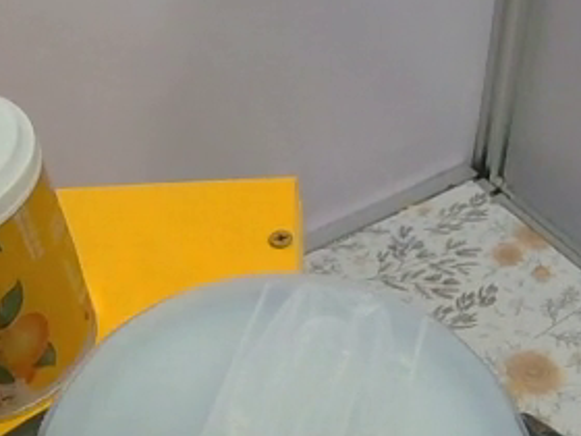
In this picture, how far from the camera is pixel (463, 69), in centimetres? Around 81.1 cm.
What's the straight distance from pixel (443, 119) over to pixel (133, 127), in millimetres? I'd say 336 mm.
